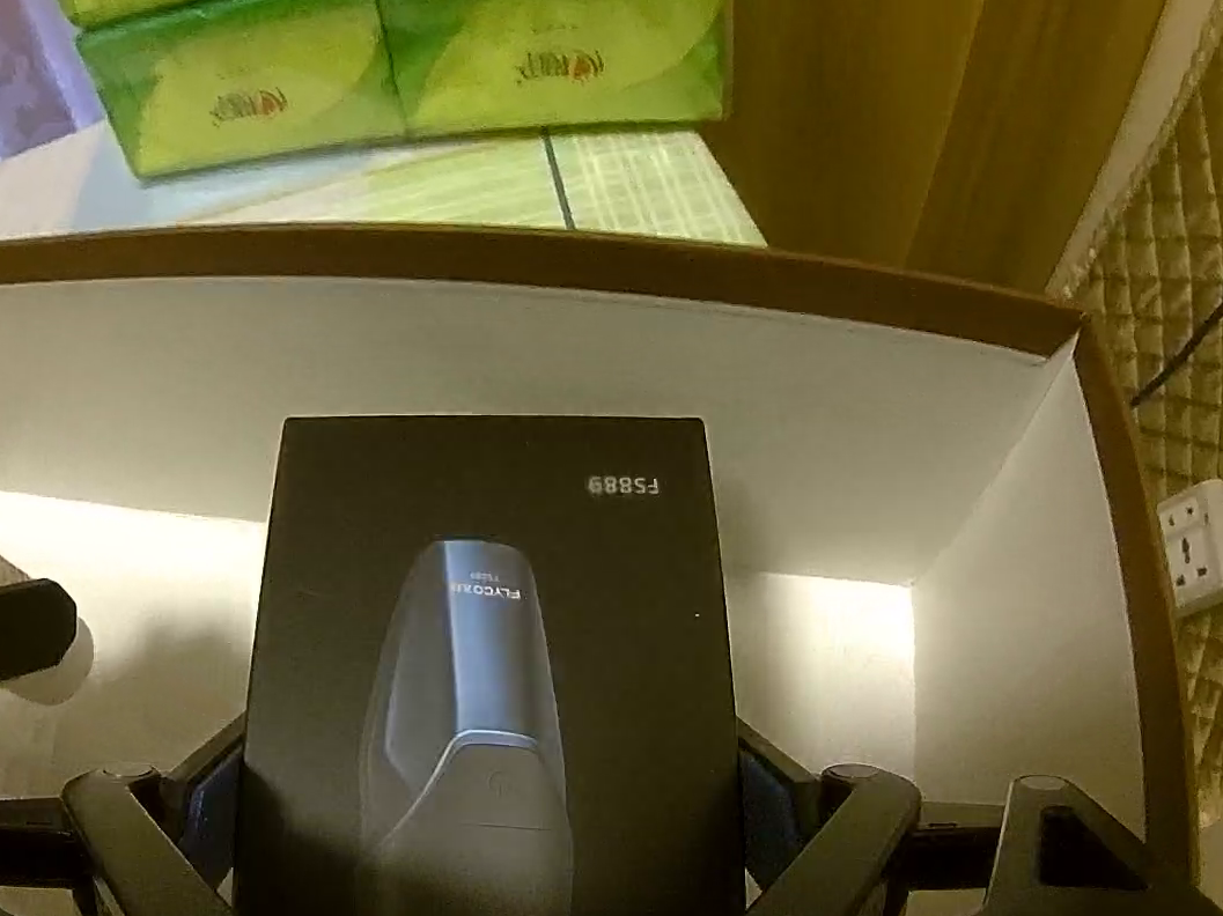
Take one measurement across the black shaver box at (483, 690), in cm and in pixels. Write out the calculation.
True span ≈ 7.1 cm
Opposite edges: (249, 696), (730, 685)
Span in pixels = √((730 - 249)² + (696 - 685)²) = 481 px
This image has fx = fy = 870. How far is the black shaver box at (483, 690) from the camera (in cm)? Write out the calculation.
Distance from the camera = focal length · true span / span in pixels = 870 · 7.1 / 481 = 12.8 cm
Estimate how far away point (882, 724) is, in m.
0.21
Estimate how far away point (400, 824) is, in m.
0.11
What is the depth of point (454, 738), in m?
0.12
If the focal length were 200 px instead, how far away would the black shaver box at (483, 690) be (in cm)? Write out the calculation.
Distance from the camera = focal length · true span / span in pixels = 200 · 7.1 / 481 = 3.0 cm
